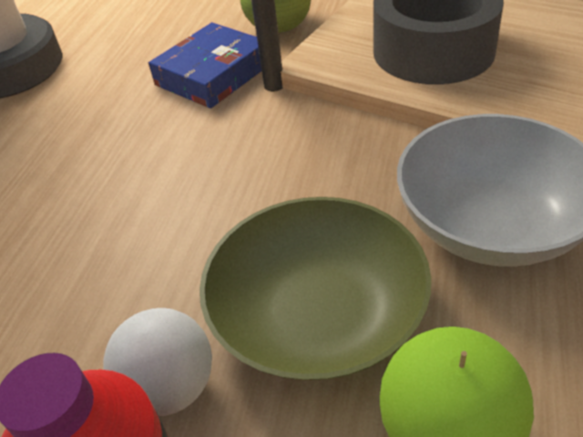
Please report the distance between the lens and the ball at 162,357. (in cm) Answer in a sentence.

By my estimate, the ball at 162,357 is 31 centimeters from the camera.

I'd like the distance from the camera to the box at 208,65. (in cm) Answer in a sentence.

The range from the camera to the box at 208,65 is 55 centimeters.

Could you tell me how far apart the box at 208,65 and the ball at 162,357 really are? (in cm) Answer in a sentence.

distance from the box at 208,65 to the ball at 162,357 is roughly 32 centimeters

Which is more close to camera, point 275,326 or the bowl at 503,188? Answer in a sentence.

For point 275,326 versus the bowl at 503,188, closer to the camera is point 275,326.

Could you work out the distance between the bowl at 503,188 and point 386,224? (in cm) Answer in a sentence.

The real-world distance between the bowl at 503,188 and point 386,224 is approximately 10 centimeters.

